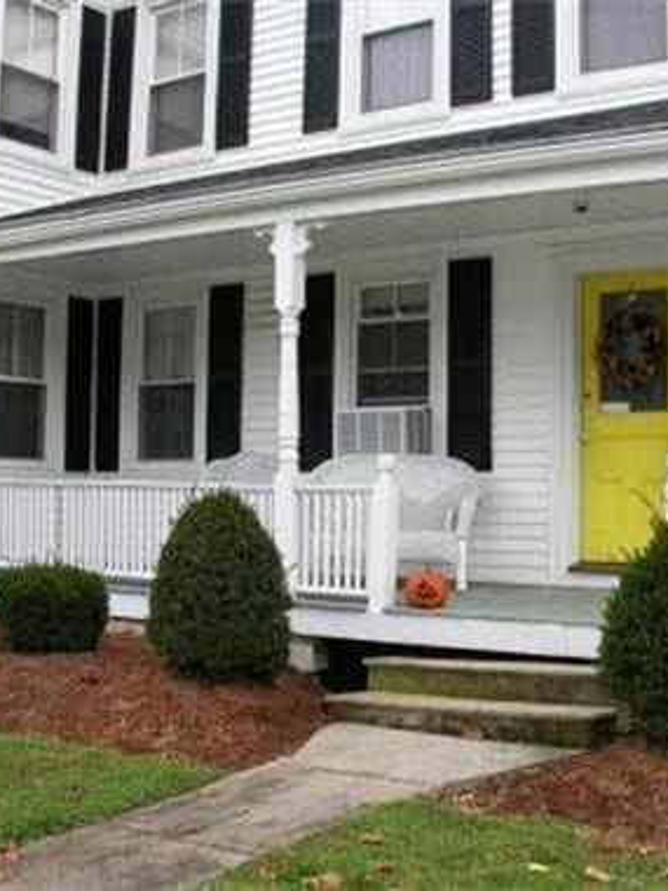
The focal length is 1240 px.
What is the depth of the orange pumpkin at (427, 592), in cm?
797.3
